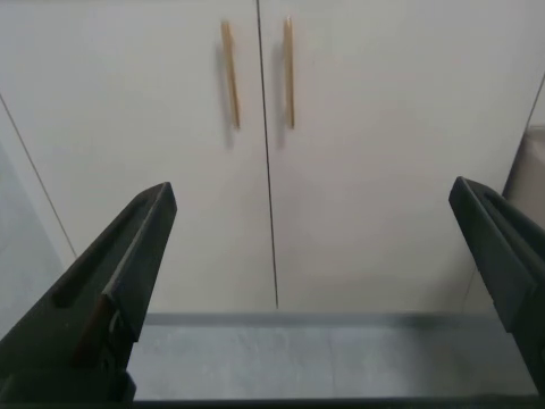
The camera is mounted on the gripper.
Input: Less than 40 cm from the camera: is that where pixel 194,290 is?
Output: no
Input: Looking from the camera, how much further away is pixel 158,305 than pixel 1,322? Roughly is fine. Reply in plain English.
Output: Roughly 19 cm farther from the camera.
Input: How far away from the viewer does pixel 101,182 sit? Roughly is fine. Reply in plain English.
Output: About 64 cm from the camera.
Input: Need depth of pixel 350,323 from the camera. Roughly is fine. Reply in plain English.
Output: It's about 89 cm away.
